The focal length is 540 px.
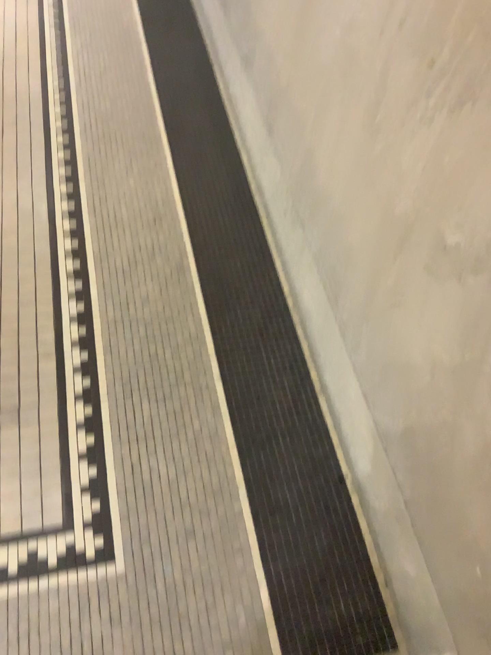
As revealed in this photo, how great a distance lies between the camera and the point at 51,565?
3.87ft

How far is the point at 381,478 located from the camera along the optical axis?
1.23 metres

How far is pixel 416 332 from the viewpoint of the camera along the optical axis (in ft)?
3.37

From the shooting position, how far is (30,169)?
1.82 metres

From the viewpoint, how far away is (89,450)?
4.35ft

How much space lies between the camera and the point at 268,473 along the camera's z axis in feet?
4.52

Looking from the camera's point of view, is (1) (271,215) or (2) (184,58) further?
(2) (184,58)

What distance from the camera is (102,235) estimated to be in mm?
1713

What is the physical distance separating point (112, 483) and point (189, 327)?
494 mm

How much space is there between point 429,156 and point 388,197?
0.49 feet

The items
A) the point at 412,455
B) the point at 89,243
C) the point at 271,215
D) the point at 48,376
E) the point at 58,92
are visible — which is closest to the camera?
the point at 412,455

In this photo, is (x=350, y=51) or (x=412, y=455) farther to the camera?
(x=350, y=51)

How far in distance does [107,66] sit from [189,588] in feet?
6.46

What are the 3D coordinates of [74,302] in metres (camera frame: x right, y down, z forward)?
(-0.50, -0.07, 1.55)

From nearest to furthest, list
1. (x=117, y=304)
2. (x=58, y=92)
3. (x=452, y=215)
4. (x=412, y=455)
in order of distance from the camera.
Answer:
(x=452, y=215), (x=412, y=455), (x=117, y=304), (x=58, y=92)

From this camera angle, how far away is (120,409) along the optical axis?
4.60 feet

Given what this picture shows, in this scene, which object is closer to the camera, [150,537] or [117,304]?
[150,537]

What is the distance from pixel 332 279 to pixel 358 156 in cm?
32

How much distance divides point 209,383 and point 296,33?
98 cm

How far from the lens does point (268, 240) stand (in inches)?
72.1

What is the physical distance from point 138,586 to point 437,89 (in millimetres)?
1147

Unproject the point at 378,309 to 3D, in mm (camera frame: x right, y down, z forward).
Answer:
(284, -35, 1165)

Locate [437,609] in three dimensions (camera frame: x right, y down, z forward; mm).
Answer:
(373, 553, 1058)
